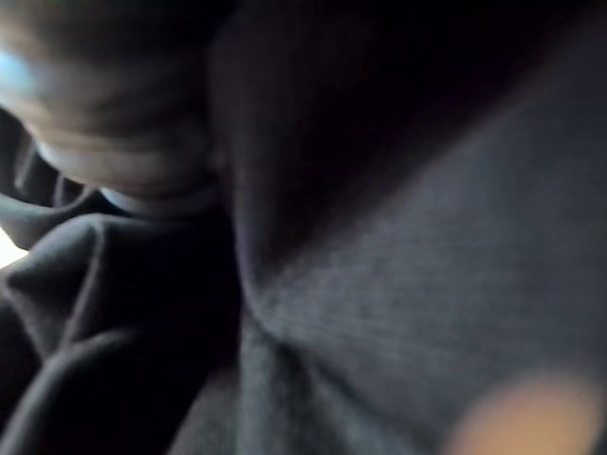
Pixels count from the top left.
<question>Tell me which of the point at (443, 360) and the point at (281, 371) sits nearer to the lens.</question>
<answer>The point at (443, 360).</answer>
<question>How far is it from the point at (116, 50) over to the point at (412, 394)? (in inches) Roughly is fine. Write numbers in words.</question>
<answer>Four inches.</answer>
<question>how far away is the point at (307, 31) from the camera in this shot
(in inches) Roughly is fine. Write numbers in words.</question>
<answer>Three inches.</answer>
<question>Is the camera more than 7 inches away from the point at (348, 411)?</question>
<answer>No.</answer>
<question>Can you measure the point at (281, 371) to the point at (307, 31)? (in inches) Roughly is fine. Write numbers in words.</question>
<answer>Three inches.</answer>
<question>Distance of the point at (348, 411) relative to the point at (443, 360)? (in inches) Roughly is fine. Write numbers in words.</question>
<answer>One inch.</answer>
